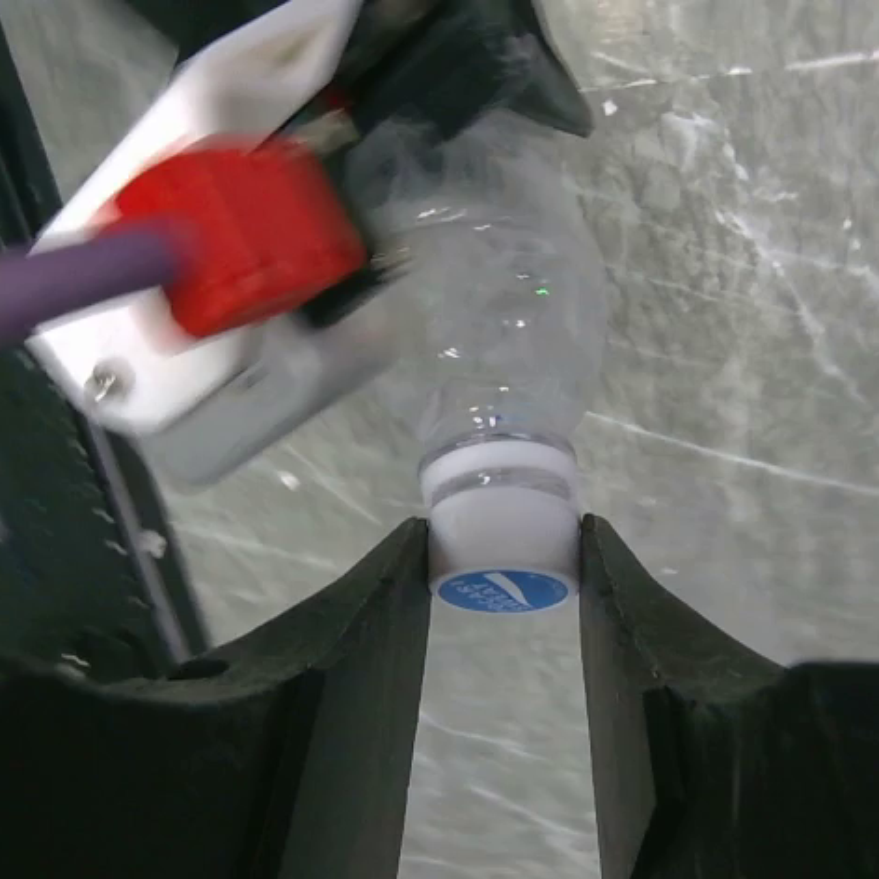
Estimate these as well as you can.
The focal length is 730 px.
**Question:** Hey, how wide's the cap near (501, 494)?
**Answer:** Roughly 2.8 cm

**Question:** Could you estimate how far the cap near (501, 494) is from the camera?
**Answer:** Roughly 13.6 cm

